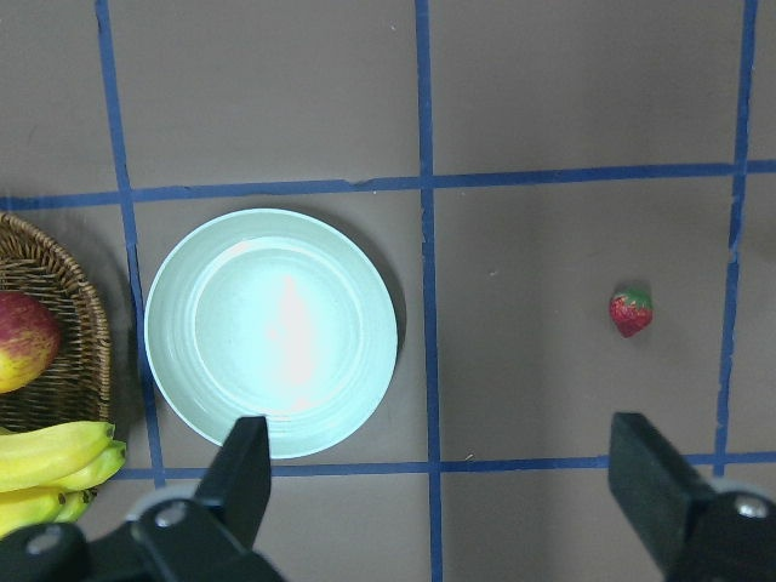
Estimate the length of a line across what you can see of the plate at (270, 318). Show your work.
Real size ≈ 19.7 cm
Edges: (147, 302), (395, 361)
Size in the image = √((395 - 147)² + (361 - 302)²) = 255 px
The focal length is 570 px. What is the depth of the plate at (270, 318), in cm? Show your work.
Depth = focal length · real size / size in the image = 570 · 19.7 / 255 = 44.0 cm
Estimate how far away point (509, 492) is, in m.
0.48
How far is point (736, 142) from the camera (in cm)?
43.0
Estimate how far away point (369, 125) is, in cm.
43.4
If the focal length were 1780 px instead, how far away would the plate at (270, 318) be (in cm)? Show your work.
Depth = focal length · real size / size in the image = 1780 · 19.7 / 255 = 137.5 cm
